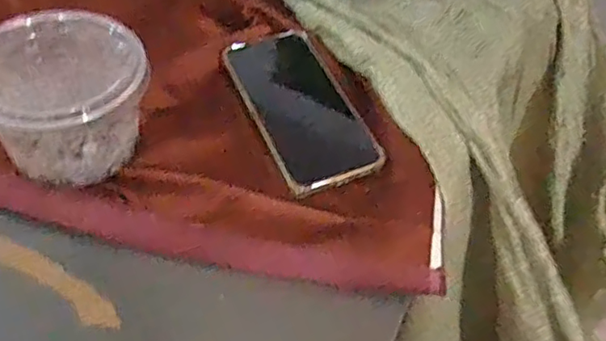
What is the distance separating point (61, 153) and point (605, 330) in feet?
1.48

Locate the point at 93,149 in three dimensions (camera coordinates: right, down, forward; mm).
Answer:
(-145, -14, 400)

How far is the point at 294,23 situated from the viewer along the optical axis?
0.52 metres

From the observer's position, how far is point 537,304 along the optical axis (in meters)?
0.47

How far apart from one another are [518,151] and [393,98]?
12.82 inches

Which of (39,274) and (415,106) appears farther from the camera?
(415,106)

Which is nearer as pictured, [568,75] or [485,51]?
[485,51]

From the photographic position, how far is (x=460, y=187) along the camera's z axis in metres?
0.46

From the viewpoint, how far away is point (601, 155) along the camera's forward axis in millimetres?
660

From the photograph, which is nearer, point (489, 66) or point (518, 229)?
point (518, 229)

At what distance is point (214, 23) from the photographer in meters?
0.53

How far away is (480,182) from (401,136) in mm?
83

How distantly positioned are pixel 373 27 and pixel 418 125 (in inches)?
4.51

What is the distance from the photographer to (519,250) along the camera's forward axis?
46.3 cm

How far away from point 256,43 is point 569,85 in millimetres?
379

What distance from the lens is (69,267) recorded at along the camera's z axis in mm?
373

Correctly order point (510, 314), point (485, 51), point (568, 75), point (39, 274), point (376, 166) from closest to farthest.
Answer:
point (39, 274) → point (376, 166) → point (510, 314) → point (485, 51) → point (568, 75)

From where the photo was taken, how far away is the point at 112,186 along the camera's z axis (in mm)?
412

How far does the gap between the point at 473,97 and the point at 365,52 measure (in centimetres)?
9.7

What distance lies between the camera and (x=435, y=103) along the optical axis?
46.7cm

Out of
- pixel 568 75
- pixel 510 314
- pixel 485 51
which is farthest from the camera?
pixel 568 75

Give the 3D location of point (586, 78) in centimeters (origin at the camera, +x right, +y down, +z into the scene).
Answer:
(32.8, -10.6, 67.3)

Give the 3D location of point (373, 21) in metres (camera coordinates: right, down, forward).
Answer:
(0.063, -0.133, 0.519)
